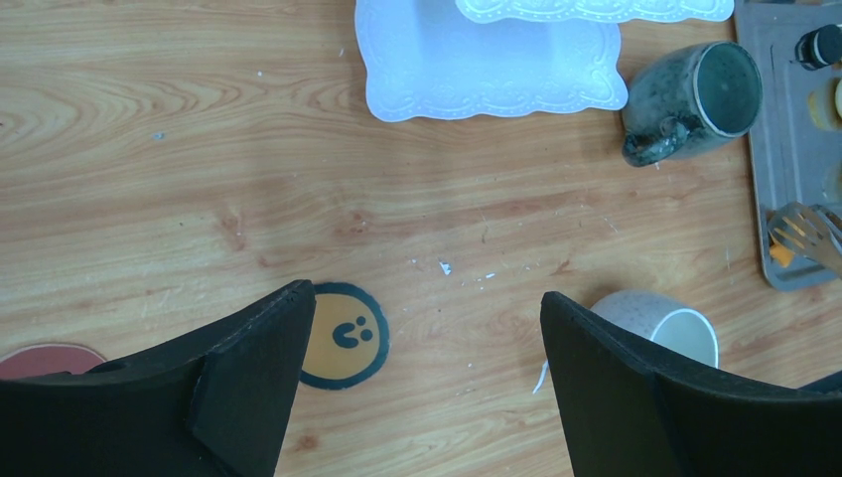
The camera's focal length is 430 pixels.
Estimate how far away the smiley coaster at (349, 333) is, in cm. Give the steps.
Physical size ≈ 7.9 cm
Opposite edges: (340, 388), (356, 287)
Size in pixels = √((356 − 340)² + (388 − 287)²) = 102 px
Distance from the camera = focal length × physical size / size in pixels = 430 × 7.9 / 102 = 33.3 cm
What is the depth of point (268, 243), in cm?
31.8
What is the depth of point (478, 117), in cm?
37.3
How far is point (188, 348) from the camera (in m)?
0.09
